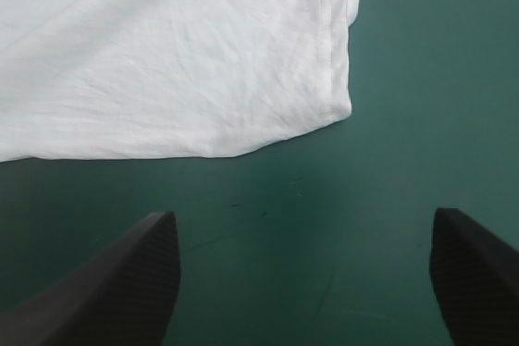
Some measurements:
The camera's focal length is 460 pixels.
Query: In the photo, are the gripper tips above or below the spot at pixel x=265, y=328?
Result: In the photo, the gripper tips are above the spot at pixel x=265, y=328.
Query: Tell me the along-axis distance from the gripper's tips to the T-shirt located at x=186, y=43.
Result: Around 0.194 m forward.
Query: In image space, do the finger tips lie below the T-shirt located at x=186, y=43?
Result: Yes.
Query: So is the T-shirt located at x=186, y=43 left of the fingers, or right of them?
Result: Should be left.
